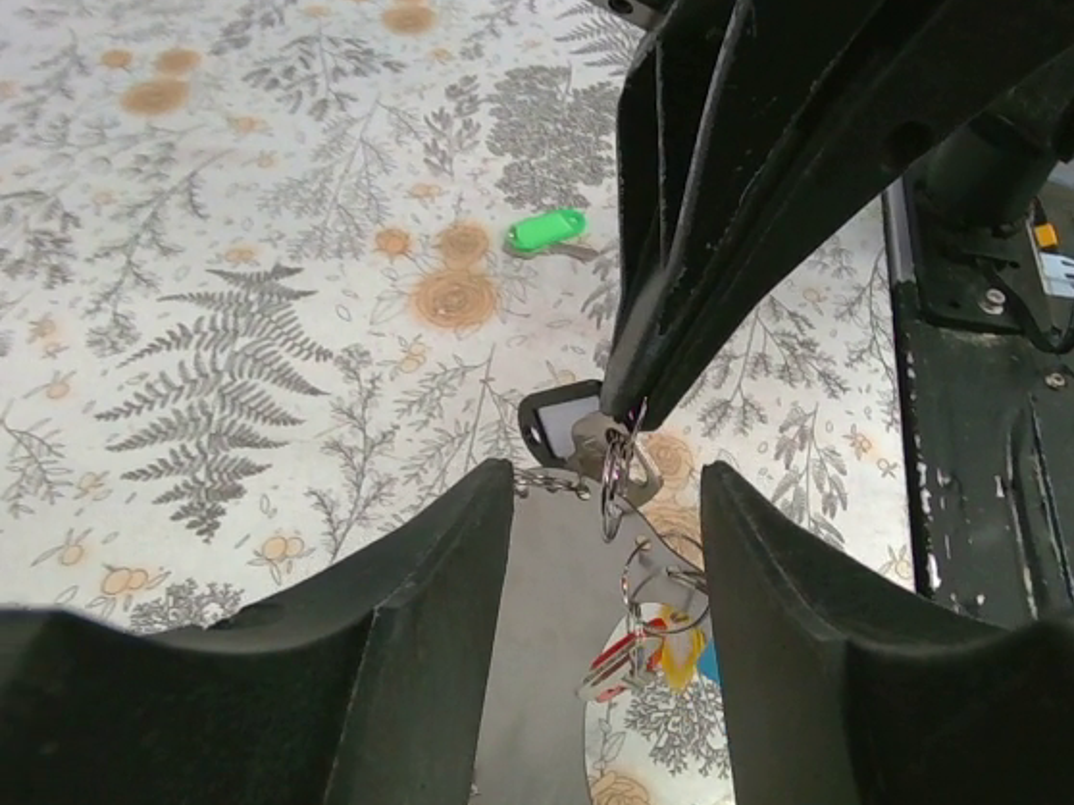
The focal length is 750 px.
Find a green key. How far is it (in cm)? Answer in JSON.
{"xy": [543, 230], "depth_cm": 42.1}
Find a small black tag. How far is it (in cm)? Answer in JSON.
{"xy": [561, 422], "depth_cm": 17.8}
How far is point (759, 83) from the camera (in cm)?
11.8
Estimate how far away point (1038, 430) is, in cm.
36.7
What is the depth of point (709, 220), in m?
0.133
